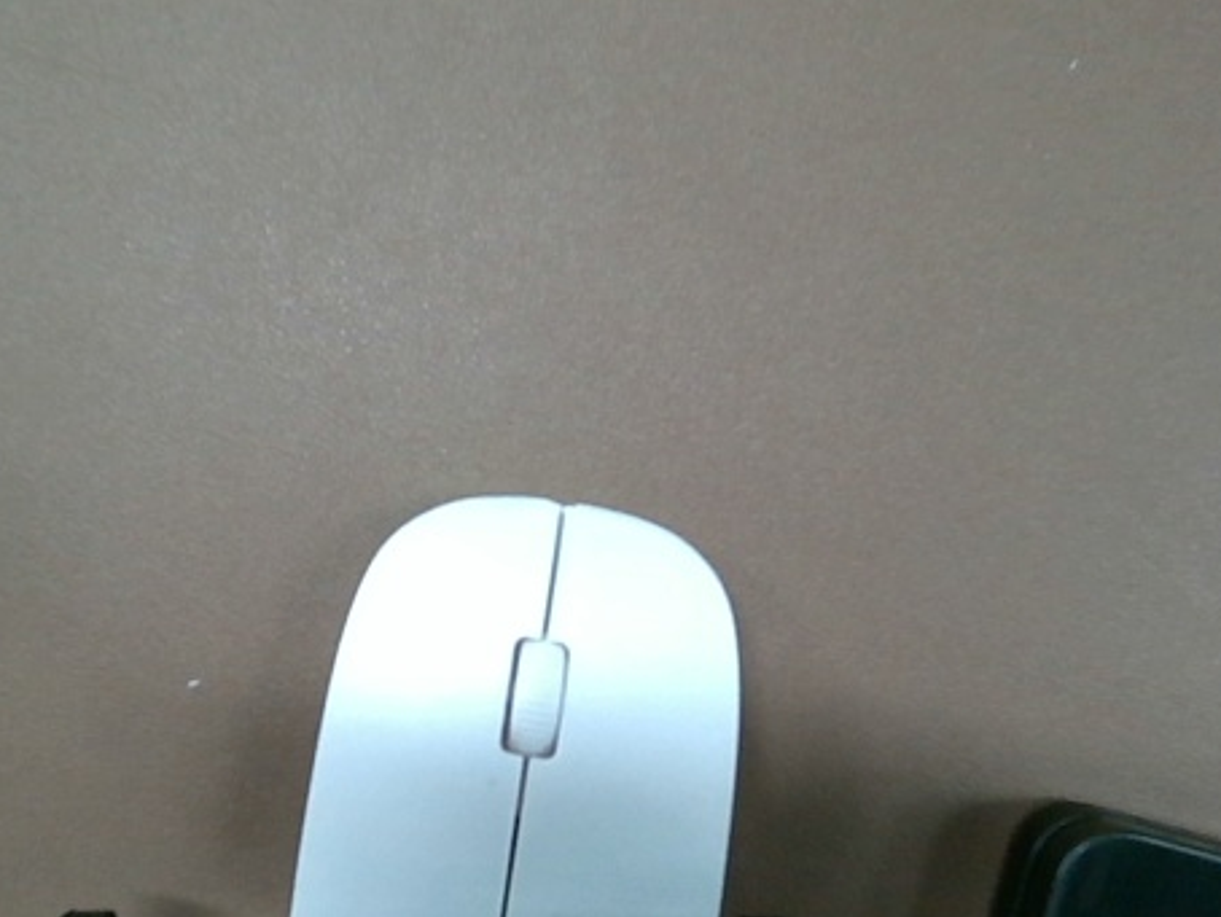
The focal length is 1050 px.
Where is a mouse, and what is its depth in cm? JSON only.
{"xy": [520, 818], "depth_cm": 14.2}
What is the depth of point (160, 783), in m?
0.17
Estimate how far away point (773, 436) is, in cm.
16.2
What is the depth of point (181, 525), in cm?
16.7
